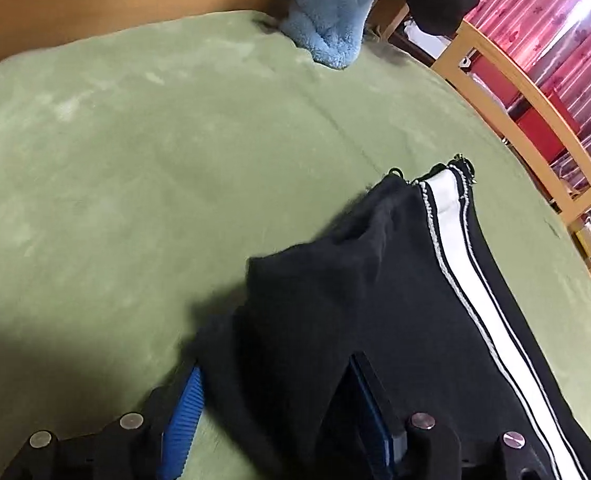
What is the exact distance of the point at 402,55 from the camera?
33.00 inches

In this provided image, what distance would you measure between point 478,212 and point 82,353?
448mm

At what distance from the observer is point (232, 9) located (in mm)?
364

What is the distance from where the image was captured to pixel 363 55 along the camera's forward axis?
0.612 m

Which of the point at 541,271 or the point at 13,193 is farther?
the point at 541,271

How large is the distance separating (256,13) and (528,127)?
210.9 centimetres

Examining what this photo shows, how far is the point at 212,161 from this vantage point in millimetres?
180

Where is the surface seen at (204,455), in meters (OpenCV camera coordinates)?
(-0.031, 0.073, 0.090)

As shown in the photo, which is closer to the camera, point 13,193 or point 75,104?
point 13,193

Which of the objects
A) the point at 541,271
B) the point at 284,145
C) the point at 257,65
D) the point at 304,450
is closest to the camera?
the point at 304,450

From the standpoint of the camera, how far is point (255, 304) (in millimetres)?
112

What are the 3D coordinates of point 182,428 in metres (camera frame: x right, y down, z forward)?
(-0.032, 0.053, 0.076)

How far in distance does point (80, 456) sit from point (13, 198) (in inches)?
4.39

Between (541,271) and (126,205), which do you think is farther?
(541,271)

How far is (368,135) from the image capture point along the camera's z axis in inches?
12.90

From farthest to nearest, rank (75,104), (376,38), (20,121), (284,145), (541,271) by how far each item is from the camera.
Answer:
(376,38) → (541,271) → (284,145) → (75,104) → (20,121)

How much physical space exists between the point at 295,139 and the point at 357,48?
0.319m

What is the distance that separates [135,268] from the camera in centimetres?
11.8

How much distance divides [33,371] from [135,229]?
73mm

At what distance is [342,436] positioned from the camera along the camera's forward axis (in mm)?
103

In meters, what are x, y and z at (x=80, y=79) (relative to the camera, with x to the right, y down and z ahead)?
(-0.139, -0.112, 0.160)

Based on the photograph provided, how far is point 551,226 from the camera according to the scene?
2.364ft

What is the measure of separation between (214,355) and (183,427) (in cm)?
3.3
